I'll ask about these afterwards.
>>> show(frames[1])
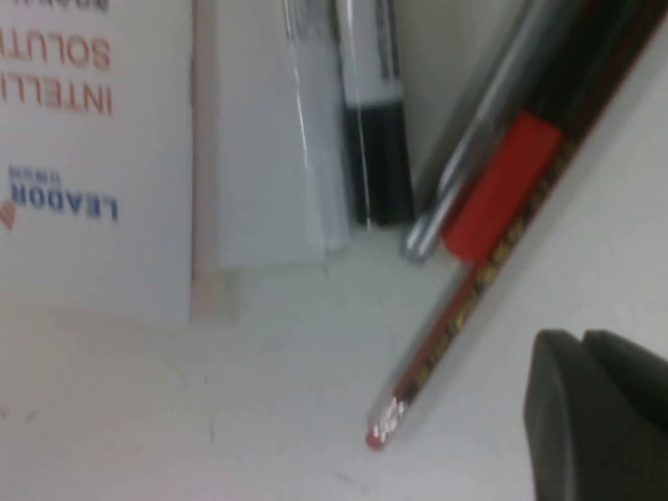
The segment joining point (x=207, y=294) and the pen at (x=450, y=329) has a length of 3 inches.
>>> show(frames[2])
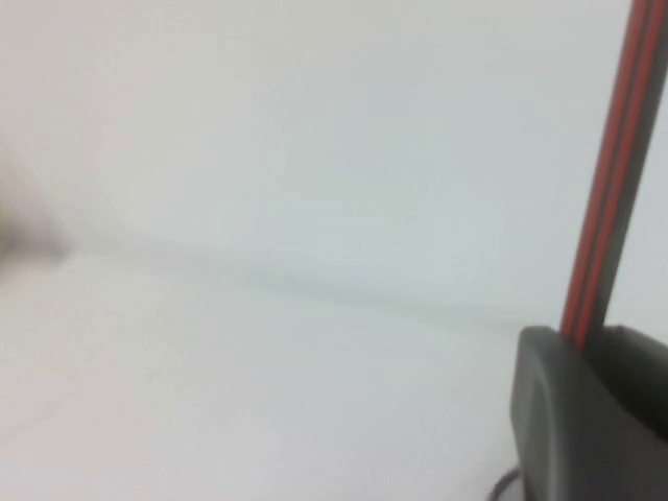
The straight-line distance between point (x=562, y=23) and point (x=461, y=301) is 11 inches.
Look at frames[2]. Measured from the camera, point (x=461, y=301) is 25 inches away.
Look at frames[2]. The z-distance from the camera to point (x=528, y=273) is 23 inches.
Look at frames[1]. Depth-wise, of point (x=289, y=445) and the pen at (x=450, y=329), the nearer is the pen at (x=450, y=329).
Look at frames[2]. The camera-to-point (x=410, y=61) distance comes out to 21 inches.
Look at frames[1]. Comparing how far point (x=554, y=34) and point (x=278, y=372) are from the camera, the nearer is point (x=554, y=34).
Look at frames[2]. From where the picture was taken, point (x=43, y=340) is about 28 inches away.
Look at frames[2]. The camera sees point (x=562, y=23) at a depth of 18 inches.
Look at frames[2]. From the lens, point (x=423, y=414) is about 20 inches away.
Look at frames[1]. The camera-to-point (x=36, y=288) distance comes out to 8 inches.
